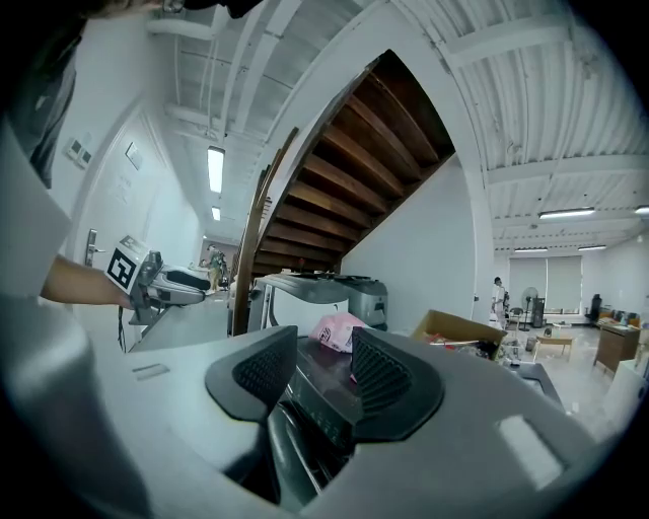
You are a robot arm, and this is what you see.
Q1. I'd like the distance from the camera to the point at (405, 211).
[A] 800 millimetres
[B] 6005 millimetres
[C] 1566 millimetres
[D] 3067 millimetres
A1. C

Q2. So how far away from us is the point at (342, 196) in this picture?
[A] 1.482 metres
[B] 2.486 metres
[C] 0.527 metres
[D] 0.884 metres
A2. A

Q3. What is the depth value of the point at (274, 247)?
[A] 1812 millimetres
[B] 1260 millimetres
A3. A

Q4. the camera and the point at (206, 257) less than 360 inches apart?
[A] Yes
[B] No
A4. A

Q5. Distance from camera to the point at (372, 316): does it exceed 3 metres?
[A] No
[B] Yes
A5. A

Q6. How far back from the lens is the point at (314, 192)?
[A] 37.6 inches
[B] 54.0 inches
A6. B

